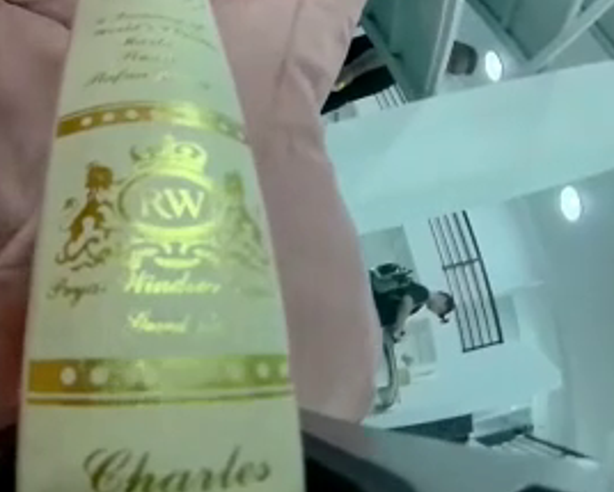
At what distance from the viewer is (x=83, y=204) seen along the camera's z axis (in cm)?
6.6

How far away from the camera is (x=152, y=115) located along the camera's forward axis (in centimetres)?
7.9

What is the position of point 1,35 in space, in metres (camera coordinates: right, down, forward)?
(-0.183, -0.146, 0.142)

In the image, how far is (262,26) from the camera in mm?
275

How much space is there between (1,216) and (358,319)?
0.261m

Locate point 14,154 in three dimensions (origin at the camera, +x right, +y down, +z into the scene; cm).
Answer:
(-16.3, -5.6, 14.7)

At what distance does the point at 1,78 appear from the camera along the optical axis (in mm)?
141

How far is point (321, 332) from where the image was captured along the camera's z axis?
0.262 meters

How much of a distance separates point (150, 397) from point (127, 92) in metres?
0.076

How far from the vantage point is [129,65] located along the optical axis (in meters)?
0.082

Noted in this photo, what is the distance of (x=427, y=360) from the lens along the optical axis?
3.075m

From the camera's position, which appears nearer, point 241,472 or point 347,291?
point 241,472

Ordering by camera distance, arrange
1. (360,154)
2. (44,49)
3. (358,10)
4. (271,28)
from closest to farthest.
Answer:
(44,49), (271,28), (358,10), (360,154)

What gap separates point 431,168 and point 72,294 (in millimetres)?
950

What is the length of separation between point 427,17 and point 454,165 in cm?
36.5

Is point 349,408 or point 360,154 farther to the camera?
point 360,154

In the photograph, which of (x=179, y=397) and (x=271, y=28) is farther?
(x=271, y=28)

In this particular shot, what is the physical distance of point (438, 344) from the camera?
10.323 ft

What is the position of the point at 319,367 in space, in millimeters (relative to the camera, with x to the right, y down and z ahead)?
(13, 89, 263)

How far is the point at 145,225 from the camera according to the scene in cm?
7.0

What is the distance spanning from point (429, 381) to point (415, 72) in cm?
261.9

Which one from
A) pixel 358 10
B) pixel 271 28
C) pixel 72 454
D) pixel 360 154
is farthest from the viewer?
pixel 360 154

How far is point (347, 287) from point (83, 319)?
0.234 metres
